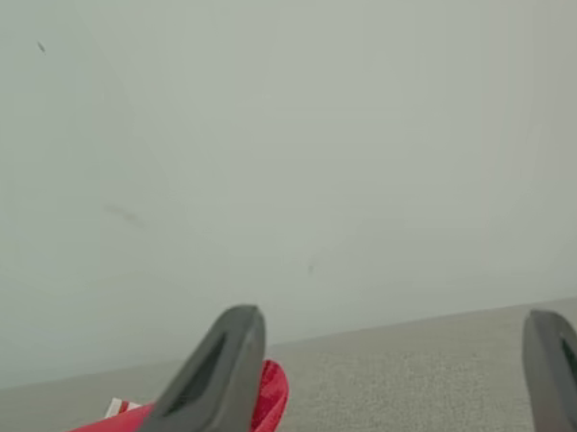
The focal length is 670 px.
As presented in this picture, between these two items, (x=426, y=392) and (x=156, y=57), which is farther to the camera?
(x=156, y=57)

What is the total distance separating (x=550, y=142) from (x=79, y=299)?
473 millimetres

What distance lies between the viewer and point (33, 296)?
69.8 centimetres

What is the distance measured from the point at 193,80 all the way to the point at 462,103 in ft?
0.763

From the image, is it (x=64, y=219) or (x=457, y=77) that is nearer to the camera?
(x=457, y=77)

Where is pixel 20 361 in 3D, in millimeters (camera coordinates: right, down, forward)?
(-270, 149, 726)

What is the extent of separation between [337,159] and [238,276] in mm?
151

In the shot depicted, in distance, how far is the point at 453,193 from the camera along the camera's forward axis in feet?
1.927

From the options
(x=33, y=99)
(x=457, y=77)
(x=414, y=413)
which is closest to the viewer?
(x=414, y=413)

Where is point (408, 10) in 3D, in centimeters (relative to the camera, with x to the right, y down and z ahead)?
(9.8, -17.0, 54.3)

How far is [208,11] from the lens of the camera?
57.5 cm

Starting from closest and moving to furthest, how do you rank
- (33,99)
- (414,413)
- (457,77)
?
(414,413) < (457,77) < (33,99)

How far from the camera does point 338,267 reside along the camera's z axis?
2.072 ft

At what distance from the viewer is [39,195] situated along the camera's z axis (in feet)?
2.164

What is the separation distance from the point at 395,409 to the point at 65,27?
0.439 metres

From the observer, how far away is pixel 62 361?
717 mm

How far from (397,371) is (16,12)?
17.64 inches

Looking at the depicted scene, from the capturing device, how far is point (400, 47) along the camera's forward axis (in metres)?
0.555

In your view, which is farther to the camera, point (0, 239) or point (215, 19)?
point (0, 239)

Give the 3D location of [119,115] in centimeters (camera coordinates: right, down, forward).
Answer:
(-14.6, -8.8, 61.9)

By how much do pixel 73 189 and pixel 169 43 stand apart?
167 millimetres

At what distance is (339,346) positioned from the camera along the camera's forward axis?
45.6 cm

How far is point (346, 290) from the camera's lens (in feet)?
2.096
